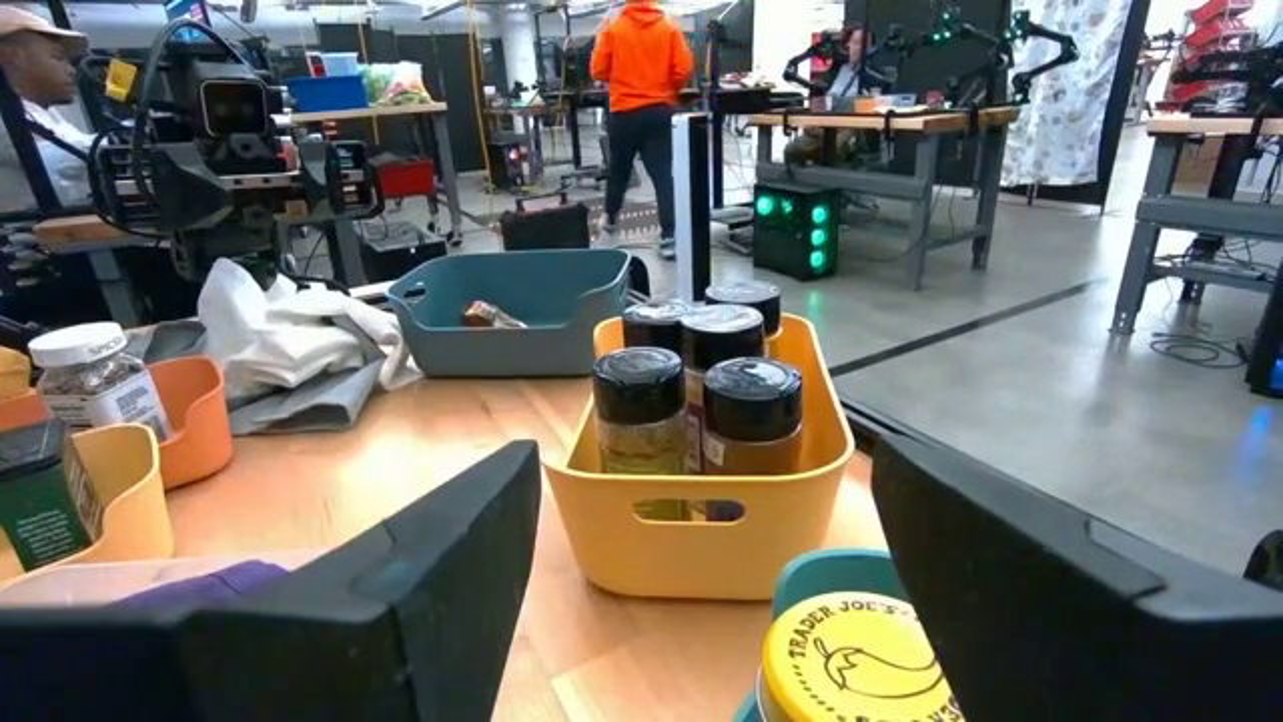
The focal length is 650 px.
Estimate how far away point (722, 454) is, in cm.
29.5
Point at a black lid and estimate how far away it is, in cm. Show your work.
Location: (750, 384)
Opposite edges: (704, 399), (800, 399)
Size in the image = 800 - 704 = 96 px
Physical size ≈ 4.2 cm
Depth = focal length × physical size / size in the image = 650 × 4.2 / 96 = 28.4 cm
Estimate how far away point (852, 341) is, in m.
2.848
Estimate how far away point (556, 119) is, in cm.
461.1
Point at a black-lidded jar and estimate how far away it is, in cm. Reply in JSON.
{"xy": [652, 319], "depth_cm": 35.5}
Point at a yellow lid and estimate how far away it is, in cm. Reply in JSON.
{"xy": [852, 670], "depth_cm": 13.5}
